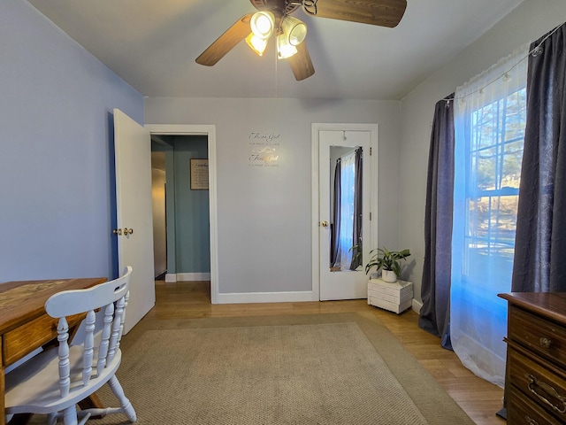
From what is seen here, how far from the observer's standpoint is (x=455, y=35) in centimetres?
169

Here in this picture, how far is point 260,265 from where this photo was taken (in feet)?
9.19

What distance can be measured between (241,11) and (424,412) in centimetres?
255

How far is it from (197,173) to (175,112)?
1.15 m

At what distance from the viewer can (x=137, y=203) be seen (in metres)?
2.34

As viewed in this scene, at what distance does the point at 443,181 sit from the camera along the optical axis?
195cm

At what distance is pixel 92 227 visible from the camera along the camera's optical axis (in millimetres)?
1893

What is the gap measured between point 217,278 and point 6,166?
1.94m

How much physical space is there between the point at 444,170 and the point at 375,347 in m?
1.52

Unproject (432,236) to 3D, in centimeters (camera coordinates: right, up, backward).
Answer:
(130, -21, -207)

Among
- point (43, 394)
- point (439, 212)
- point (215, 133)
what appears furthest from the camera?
point (215, 133)

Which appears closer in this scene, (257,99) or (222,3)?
(222,3)

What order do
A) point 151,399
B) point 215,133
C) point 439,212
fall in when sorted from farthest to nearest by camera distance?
1. point 215,133
2. point 439,212
3. point 151,399

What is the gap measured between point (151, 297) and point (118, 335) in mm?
1777

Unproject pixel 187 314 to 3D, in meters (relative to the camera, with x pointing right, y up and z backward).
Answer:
(-1.00, -1.07, -2.51)

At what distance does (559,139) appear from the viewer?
3.78 ft

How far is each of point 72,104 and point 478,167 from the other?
291 cm

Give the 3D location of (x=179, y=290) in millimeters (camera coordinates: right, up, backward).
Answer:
(-1398, -1062, -3248)

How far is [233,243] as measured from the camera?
9.11ft

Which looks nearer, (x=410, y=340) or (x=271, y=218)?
(x=410, y=340)

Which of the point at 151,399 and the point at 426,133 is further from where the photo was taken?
the point at 426,133

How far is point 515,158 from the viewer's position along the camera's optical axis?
1425 mm

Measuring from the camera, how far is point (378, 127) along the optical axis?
2.82m
